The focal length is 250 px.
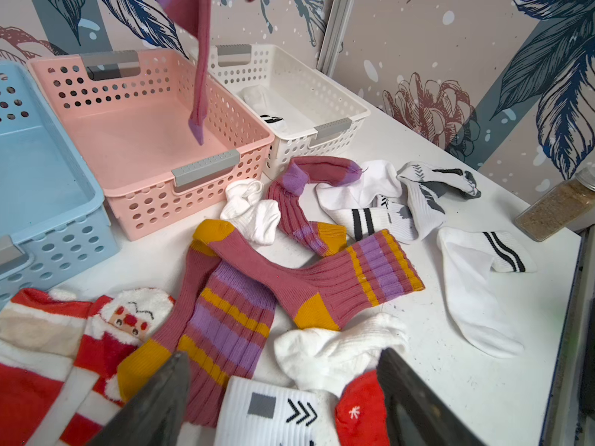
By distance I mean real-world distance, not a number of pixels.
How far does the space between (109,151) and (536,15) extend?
0.764m

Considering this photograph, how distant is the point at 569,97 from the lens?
0.495 meters

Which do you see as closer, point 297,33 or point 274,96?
point 274,96

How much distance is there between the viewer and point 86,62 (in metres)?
0.351

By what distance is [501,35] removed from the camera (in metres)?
0.516

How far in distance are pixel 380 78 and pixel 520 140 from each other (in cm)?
35.2

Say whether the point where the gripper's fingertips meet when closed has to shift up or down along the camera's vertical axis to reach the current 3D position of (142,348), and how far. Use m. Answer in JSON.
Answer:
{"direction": "down", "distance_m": 0.039}

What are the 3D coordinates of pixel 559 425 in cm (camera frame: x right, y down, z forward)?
(26.2, 19.0, 27.5)

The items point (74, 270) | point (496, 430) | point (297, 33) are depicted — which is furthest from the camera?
point (297, 33)

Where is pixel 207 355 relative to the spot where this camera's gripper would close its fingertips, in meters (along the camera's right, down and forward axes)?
(-0.070, 0.056, 0.113)

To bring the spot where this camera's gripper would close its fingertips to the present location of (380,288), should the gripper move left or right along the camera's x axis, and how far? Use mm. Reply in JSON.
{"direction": "right", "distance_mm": 104}

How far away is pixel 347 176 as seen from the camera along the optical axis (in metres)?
0.394

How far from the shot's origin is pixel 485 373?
29.0 centimetres

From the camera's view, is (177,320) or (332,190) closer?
(177,320)

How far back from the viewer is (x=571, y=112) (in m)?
0.501

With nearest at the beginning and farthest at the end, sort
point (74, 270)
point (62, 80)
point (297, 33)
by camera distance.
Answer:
point (74, 270) < point (62, 80) < point (297, 33)

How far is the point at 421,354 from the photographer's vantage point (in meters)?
0.285

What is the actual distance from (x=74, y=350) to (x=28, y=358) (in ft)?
0.095

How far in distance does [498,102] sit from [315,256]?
0.543 meters

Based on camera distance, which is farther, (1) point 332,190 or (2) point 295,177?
(1) point 332,190

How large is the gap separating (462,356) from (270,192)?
0.284 metres

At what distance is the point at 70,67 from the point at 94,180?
0.881 feet

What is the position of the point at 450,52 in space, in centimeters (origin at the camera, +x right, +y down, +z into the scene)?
(34.1, -35.9, 58.0)

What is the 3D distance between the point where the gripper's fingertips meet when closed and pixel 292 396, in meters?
0.150

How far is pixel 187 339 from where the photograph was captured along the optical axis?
0.199m

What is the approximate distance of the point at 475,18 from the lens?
53.0cm

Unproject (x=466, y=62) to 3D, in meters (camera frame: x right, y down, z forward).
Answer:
(0.367, -0.329, 0.570)
